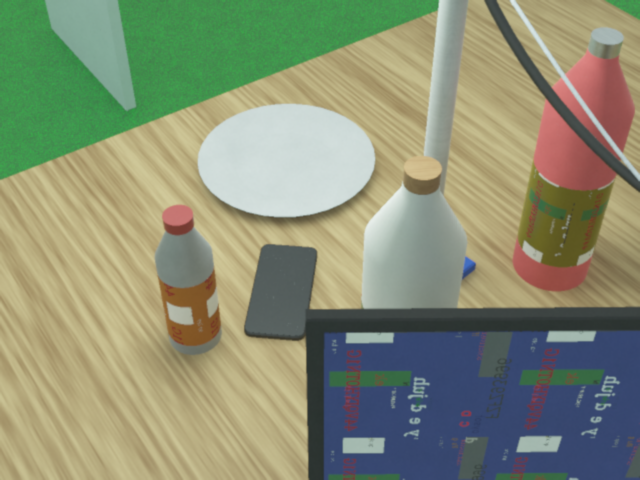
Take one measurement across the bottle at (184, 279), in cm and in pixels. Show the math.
Real size ≈ 5.6 cm
Edge pixels: (159, 284), (214, 274)
Size in pixels = sqrt((214 - 159)^2 + (284 - 274)^2) = 56 px
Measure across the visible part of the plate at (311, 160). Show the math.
Real size ≈ 23.0 cm
Edge pixels: (198, 160), (374, 160)
Size in pixels = 374 - 198 = 176 px
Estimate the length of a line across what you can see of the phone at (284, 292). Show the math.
Real size ≈ 6.8 cm
Edge pixels: (252, 287), (310, 296)
Size in pixels = sqrt((310 - 252)^2 + (296 - 287)^2) = 59 px
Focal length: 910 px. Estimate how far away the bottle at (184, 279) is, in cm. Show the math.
Distance = focal length * real size / size in pixels = 910 * 5.6 / 56 = 91.0 cm
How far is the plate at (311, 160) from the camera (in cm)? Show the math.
Distance = focal length * real size / size in pixels = 910 * 23.0 / 176 = 118.9 cm
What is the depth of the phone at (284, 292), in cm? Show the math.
Distance = focal length * real size / size in pixels = 910 * 6.8 / 59 = 104.9 cm
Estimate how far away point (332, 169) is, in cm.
120.1
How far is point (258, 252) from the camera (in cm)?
109.7
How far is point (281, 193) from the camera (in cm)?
116.8
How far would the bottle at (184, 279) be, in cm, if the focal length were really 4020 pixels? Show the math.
Distance = focal length * real size / size in pixels = 4020 * 5.6 / 56 = 402.0 cm
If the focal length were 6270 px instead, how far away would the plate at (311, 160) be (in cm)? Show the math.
Distance = focal length * real size / size in pixels = 6270 * 23.0 / 176 = 819.4 cm
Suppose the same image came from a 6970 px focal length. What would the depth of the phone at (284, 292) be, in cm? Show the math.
Distance = focal length * real size / size in pixels = 6970 * 6.8 / 59 = 803.3 cm
